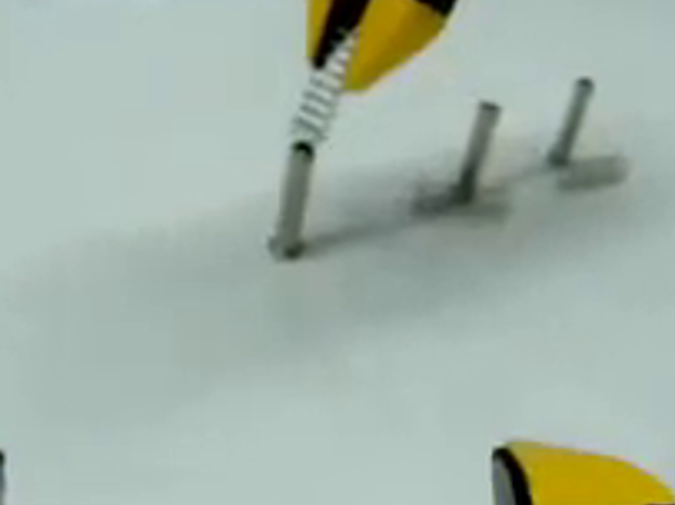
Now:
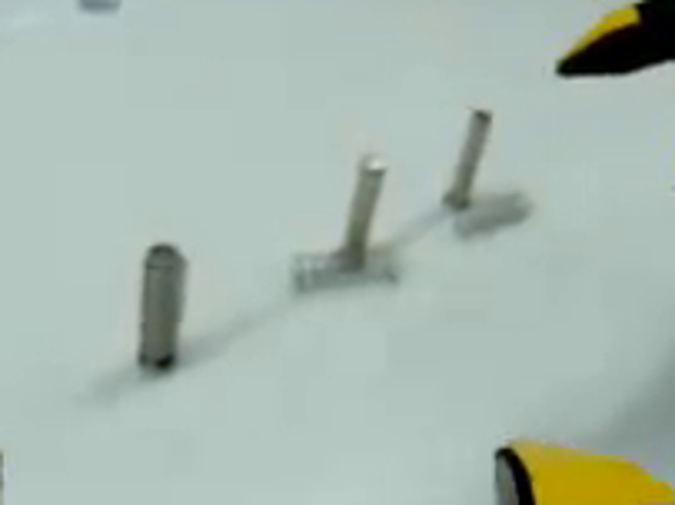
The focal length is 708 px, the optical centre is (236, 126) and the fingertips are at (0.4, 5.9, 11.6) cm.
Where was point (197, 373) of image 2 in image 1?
[323, 267]
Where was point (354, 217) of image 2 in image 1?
[469, 153]
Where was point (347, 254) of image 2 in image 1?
[460, 189]
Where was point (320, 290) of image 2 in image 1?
[436, 216]
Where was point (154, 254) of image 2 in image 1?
[295, 151]
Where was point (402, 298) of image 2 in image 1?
[507, 234]
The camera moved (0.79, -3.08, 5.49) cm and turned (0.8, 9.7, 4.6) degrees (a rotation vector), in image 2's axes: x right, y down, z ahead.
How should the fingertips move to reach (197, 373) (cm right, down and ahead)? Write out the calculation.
In image 1: (323, 267)
Lens distortion: too large to triangulate
Depth ≈ 26.9 cm
Right of the camera ≈ -1.5 cm
Down from the camera ≈ 9.8 cm
Offset = (right, down, depth) - fingertips = (-1.5, 9.8, 26.9) - (0.4, 5.9, 11.6) = (-1.9, 3.9, 15.3) cm
Would closing now pinch that exact spot? no
